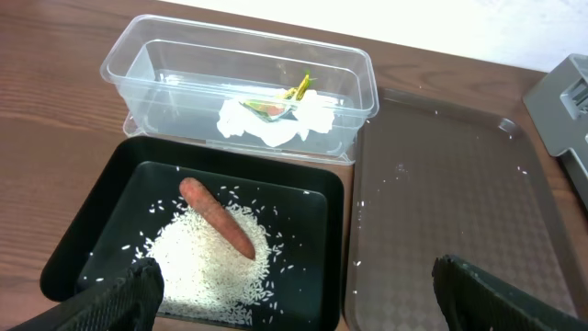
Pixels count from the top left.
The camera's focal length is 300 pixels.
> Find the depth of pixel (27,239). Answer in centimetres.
31.4 cm.
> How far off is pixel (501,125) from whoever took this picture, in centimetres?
53.0 cm.
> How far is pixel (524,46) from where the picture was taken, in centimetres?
62.6 cm.
